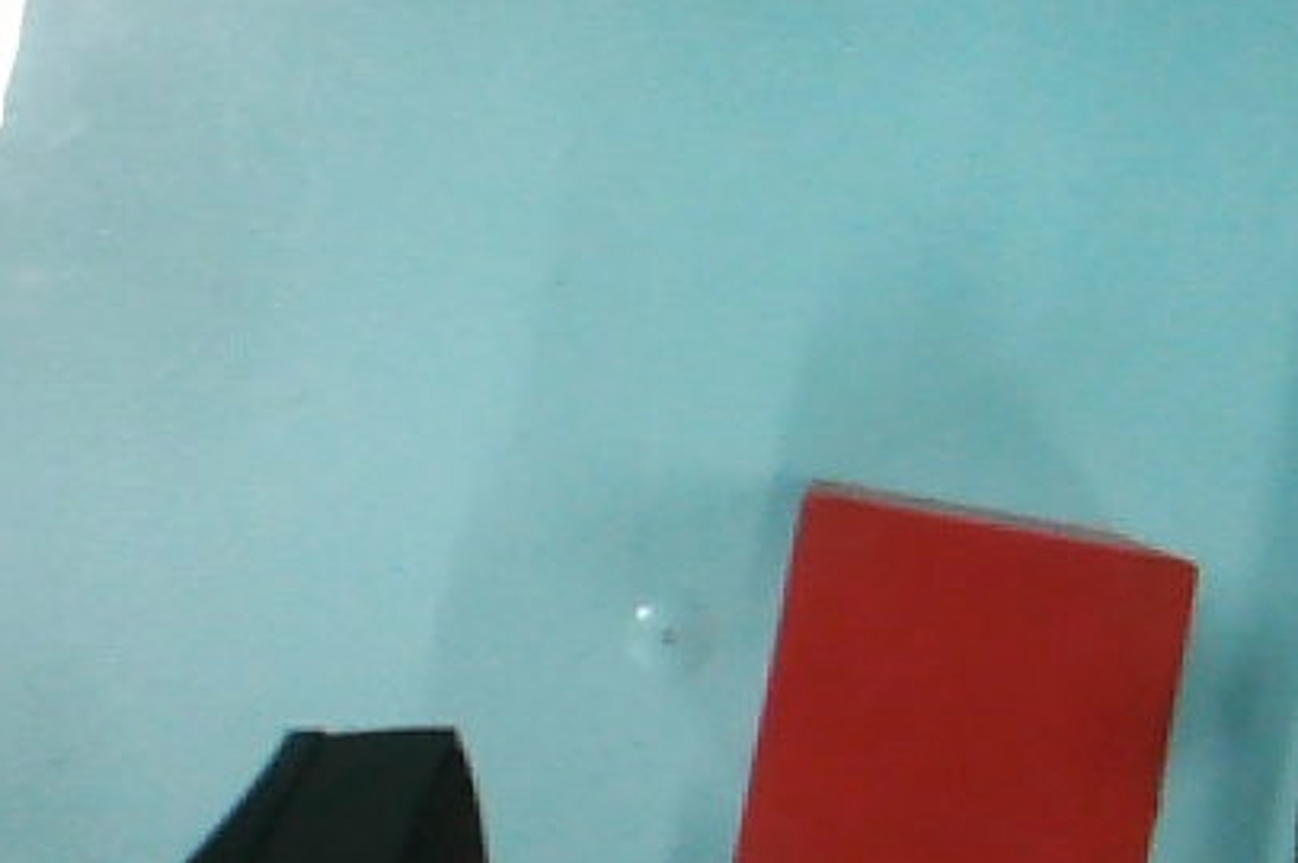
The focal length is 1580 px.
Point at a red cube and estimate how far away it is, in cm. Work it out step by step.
Pixel: (979, 666)
Opposite edges: (769, 687), (1166, 759)
Span in pixels = sqrt((1166 - 769)^2 + (759 - 687)^2) = 403 px
Actual span: about 3.5 cm
Distance = focal length * actual span / span in pixels = 1580 * 3.5 / 403 = 13.7 cm
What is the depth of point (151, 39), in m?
0.175
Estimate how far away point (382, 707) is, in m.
0.175
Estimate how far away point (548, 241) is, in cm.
17.8
